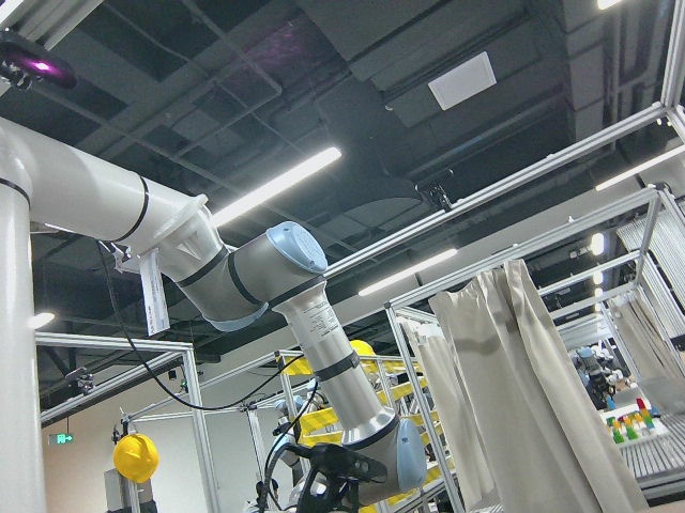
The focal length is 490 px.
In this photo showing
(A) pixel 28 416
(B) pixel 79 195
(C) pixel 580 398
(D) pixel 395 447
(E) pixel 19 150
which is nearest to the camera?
(A) pixel 28 416

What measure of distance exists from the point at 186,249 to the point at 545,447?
5.011 feet

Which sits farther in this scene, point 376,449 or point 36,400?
point 376,449

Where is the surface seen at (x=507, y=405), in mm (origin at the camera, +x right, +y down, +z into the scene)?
(630, 580, 1901)

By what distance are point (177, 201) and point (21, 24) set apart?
341mm

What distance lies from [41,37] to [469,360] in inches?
71.24

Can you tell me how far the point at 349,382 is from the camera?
0.884 meters

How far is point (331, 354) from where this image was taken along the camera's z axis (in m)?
0.885

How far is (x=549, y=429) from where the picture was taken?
1.752m

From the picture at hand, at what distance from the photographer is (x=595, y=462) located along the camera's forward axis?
1.649 meters

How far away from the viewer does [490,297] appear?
1977 mm

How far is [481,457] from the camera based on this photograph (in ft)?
7.554

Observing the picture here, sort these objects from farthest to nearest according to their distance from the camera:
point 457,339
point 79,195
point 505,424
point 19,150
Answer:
point 457,339 > point 505,424 > point 79,195 > point 19,150

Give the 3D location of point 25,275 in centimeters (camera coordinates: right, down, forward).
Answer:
(-37.3, 2.4, 57.9)

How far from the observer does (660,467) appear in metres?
1.708

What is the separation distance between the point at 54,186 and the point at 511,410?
1742mm

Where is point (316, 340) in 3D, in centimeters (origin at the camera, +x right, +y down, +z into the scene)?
(-4.9, 15.4, 88.8)

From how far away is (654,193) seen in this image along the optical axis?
1816 mm

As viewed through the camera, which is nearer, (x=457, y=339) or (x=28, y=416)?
(x=28, y=416)

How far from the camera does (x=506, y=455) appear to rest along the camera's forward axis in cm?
185.6

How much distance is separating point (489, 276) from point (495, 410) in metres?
0.527

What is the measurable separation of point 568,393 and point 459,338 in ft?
1.518

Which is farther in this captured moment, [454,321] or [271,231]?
[454,321]
